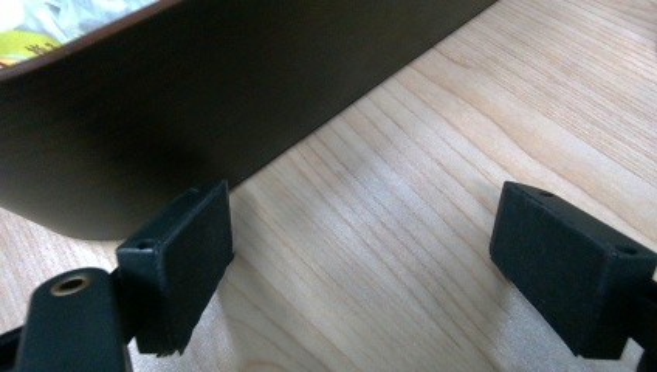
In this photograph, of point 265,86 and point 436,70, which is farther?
point 436,70

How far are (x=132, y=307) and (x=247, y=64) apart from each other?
55 millimetres

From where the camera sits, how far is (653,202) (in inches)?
4.27

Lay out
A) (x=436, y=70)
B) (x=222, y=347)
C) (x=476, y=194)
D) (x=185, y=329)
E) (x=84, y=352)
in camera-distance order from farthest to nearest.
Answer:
(x=436, y=70)
(x=476, y=194)
(x=222, y=347)
(x=185, y=329)
(x=84, y=352)

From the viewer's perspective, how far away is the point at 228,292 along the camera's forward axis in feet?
0.318

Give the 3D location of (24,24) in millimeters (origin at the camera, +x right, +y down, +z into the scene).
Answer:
(-68, -37, 76)

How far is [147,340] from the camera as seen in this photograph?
2.52 inches

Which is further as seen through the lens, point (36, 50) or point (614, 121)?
point (614, 121)

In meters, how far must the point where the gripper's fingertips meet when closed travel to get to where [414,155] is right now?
0.029

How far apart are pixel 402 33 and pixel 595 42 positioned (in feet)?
0.310

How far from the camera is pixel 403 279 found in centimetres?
9.8

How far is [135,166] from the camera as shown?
0.254ft

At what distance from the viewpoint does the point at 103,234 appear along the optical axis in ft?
0.320

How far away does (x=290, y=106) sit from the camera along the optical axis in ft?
0.328

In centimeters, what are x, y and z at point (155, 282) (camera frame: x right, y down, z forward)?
(-3.1, 1.7, 6.0)

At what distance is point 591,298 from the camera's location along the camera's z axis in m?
0.060

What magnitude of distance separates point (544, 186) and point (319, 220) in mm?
76

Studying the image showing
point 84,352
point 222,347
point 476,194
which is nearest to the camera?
point 84,352

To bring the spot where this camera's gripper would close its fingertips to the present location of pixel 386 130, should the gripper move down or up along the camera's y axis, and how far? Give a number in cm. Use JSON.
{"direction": "up", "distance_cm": 2.9}

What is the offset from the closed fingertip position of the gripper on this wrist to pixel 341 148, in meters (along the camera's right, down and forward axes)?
(-0.004, -0.022, 0.007)

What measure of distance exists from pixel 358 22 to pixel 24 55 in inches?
3.16

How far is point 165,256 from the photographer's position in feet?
0.198

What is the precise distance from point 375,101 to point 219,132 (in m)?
0.066

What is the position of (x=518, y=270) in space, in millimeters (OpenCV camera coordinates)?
(46, 20, 80)

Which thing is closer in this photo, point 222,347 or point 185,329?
point 185,329

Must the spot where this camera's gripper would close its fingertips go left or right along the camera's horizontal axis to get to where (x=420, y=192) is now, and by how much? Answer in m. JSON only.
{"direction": "right", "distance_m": 0.022}

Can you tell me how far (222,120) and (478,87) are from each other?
0.101 m
